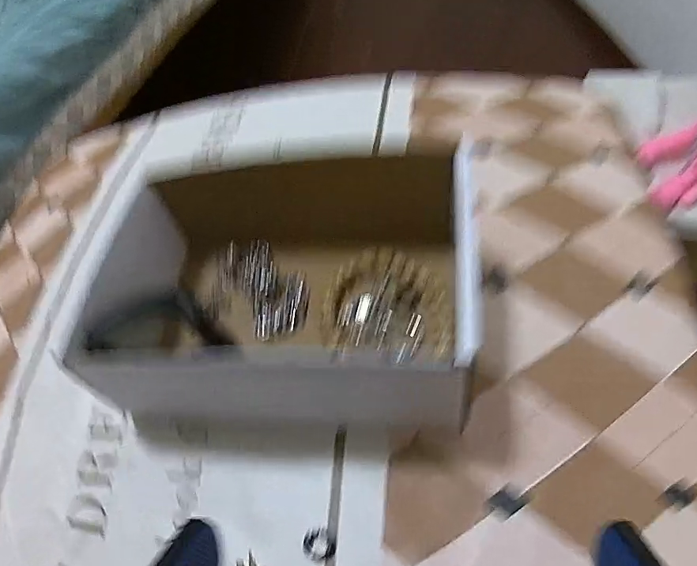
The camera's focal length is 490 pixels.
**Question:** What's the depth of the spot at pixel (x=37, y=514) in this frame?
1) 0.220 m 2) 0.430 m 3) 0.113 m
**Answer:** 1) 0.220 m

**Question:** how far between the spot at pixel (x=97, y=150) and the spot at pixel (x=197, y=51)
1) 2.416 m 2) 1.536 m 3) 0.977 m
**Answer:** 2) 1.536 m

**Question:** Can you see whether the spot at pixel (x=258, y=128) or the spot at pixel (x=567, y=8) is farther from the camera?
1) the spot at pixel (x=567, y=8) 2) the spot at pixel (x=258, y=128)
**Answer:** 1) the spot at pixel (x=567, y=8)

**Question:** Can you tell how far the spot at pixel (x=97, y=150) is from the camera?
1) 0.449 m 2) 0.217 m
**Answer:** 1) 0.449 m

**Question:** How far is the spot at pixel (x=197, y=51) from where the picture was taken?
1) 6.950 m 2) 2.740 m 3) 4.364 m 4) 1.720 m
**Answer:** 4) 1.720 m

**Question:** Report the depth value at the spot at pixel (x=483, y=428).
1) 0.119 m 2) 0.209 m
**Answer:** 2) 0.209 m

